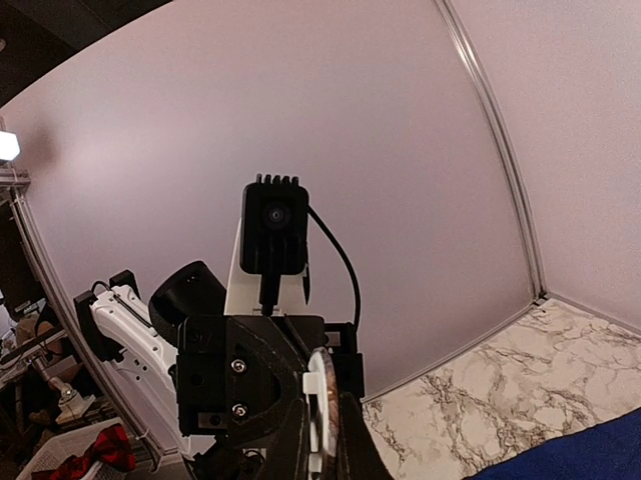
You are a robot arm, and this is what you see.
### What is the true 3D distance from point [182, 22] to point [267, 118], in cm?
28.6 centimeters

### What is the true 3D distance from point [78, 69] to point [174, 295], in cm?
65.2 centimeters

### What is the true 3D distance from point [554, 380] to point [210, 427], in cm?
56.4 centimeters

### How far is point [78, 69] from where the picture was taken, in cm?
56.1 centimeters

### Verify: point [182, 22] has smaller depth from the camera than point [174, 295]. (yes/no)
no

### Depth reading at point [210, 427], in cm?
16.0 centimeters

